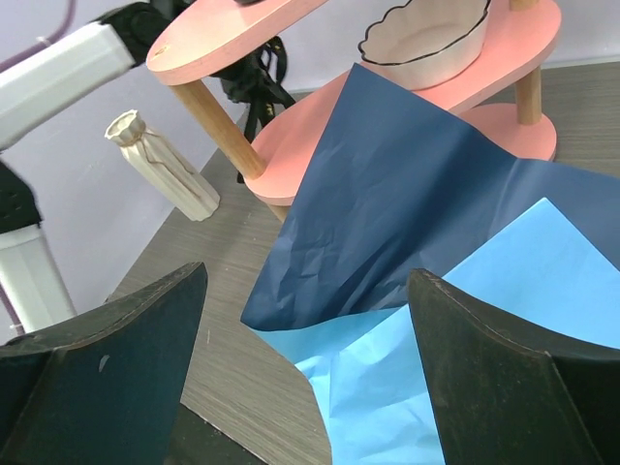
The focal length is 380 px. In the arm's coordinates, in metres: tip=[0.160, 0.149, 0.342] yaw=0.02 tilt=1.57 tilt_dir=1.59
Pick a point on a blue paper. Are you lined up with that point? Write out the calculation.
Blue paper: pixel (539, 270)
Where the gripper would land if lowered vertically: (456, 440)
Gap right in the picture ≈ 0.099 m
Gap up in the picture ≈ 0.052 m
Picture right, in the arm's axes = (cos(yaw), sin(yaw)) = (cos(0.02), sin(0.02)) = (1.000, 0.020)
Picture up, in the arm's axes = (-sin(yaw), cos(yaw)) = (-0.020, 1.000)
Move = gap right × picture right + gap up × picture up = 0.099 × (1.000, 0.020) + 0.052 × (-0.020, 1.000) = (0.098, 0.054) m
Target = tip + move = (0.160, 0.149) + (0.098, 0.054) = (0.258, 0.203) m
Length of the move = √(0.098² + 0.054²) = 0.112 m
Lined up (within 0.02 m)? 0.112 ≥ 0.02, so no
